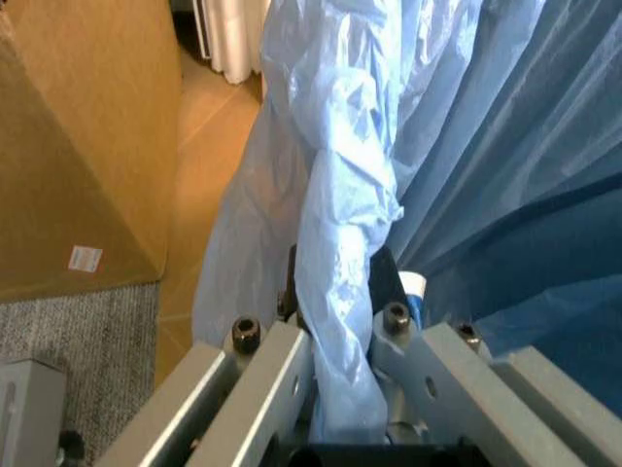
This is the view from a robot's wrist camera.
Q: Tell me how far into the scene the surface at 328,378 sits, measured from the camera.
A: 87 millimeters
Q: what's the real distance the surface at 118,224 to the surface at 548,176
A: 388 millimeters
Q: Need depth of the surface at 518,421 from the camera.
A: 62 millimeters
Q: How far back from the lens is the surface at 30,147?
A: 258 millimeters
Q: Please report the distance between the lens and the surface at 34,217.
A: 318 millimeters
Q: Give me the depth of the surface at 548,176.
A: 193 millimeters
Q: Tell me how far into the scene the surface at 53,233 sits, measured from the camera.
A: 340 millimeters
